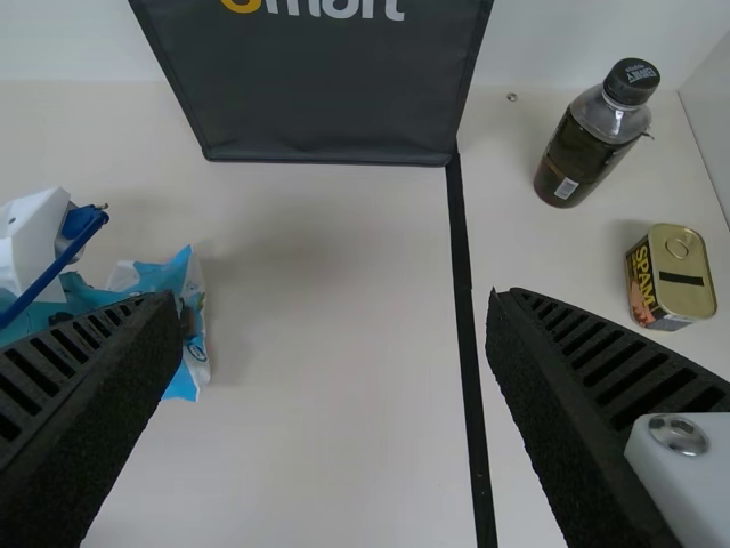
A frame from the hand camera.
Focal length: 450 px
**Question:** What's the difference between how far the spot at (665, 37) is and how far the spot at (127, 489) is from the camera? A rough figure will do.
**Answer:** Close to 154 mm.

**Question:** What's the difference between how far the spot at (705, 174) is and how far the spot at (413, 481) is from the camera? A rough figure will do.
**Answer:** Close to 152 mm.

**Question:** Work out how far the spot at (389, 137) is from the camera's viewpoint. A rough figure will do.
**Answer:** Maybe 504 mm.

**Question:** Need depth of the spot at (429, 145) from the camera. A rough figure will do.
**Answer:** The camera is 514 mm from the spot at (429, 145).

